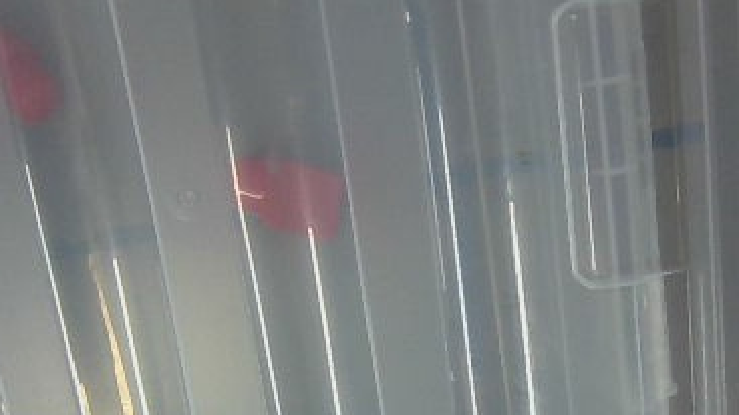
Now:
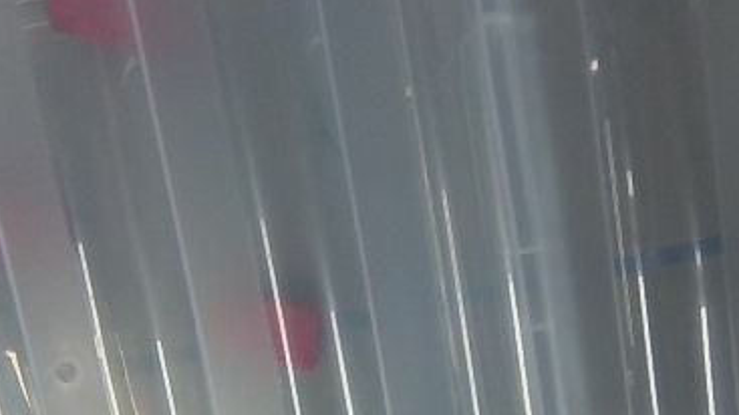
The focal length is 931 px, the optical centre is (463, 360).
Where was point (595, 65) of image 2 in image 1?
out of view
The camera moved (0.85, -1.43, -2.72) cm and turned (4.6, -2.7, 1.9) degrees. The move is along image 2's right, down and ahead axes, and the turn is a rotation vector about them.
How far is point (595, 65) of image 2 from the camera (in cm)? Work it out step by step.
In image 1: out of view, so can't triangulate
Estimated depth ≈ 31.5 cm
